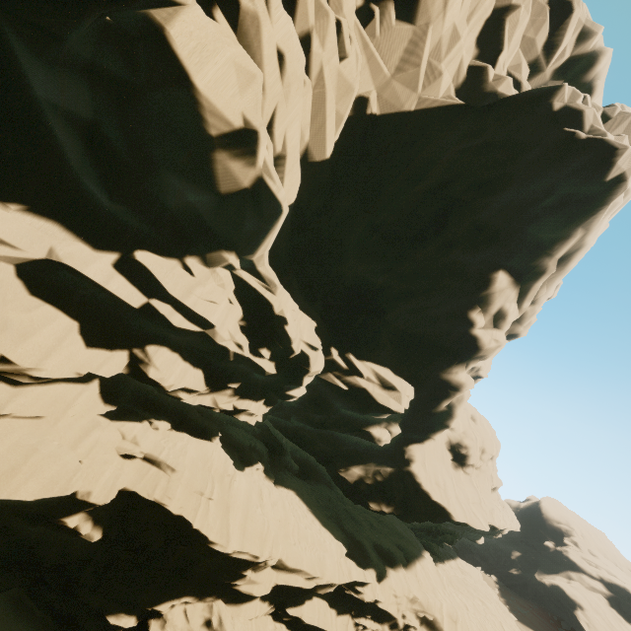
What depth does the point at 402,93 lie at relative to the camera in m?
15.4

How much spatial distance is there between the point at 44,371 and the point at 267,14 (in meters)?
10.5

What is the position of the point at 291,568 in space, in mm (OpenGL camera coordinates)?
(-1227, -12850, -16031)

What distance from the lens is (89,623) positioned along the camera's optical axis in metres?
12.6

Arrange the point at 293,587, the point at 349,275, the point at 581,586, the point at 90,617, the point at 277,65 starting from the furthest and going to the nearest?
the point at 581,586 > the point at 349,275 > the point at 293,587 > the point at 90,617 > the point at 277,65

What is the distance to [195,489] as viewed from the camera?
41.9ft

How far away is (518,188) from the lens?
18.8 m

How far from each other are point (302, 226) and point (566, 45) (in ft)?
68.4

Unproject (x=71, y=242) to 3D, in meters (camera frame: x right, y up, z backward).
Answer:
(-6.45, 1.94, -8.34)

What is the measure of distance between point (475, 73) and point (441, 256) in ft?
32.4

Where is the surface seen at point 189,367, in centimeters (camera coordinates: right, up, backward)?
(-501, -206, -1258)

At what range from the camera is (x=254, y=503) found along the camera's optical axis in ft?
52.5

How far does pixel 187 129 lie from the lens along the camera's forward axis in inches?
278

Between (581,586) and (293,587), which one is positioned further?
(581,586)

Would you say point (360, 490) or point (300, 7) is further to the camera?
point (360, 490)

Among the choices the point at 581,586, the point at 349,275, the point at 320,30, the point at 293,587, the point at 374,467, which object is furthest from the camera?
the point at 581,586

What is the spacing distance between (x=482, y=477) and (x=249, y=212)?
30539 millimetres

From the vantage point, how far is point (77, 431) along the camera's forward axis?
948 cm

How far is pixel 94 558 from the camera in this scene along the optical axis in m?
12.2

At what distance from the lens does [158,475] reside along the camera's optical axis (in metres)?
12.0

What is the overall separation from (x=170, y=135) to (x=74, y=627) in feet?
62.1

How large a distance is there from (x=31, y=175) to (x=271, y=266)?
30.3ft

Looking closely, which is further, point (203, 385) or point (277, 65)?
point (203, 385)
